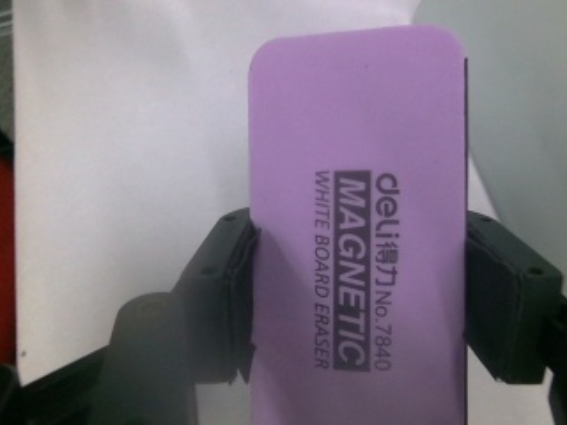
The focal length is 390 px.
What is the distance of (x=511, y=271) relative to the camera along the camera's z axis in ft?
0.205

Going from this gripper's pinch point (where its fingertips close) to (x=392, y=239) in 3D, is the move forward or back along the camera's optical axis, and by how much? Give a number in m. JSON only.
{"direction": "back", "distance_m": 0.036}

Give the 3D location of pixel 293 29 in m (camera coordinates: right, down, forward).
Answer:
(0.006, -0.098, 0.206)

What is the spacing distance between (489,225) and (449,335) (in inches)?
1.01

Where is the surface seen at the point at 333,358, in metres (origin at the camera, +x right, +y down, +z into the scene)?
(0.010, 0.029, 0.076)

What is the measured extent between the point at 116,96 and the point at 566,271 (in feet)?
0.697

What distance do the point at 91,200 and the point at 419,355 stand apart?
0.510 feet

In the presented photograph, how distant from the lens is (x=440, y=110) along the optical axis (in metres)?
0.075

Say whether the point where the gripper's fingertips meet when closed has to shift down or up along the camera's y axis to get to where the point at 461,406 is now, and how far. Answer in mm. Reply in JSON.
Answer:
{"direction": "down", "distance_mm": 31}

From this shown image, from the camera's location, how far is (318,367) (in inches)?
3.04

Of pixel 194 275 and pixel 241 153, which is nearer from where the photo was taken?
pixel 194 275

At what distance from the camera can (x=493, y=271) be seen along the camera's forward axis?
0.220ft

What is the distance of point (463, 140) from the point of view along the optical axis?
2.91 inches

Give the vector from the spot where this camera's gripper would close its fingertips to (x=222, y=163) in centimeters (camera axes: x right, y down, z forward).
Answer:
(-4.7, -2.9, 6.8)

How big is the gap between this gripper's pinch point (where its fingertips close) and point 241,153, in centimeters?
8.6

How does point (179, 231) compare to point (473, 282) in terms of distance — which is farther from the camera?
point (179, 231)

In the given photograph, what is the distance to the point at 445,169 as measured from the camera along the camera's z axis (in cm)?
7.4

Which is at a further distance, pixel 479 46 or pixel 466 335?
pixel 479 46

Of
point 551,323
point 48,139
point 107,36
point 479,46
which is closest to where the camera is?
point 551,323

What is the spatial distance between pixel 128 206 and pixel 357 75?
0.129 metres

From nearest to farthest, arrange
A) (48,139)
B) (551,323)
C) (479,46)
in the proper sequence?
(551,323), (479,46), (48,139)

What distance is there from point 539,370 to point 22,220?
0.195 m

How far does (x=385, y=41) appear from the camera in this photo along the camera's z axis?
0.078 metres

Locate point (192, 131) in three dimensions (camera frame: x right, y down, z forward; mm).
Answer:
(-43, -38, 186)

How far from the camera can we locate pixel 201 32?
0.209 metres

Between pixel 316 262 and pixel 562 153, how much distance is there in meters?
0.113

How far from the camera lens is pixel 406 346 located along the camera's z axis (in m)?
0.073
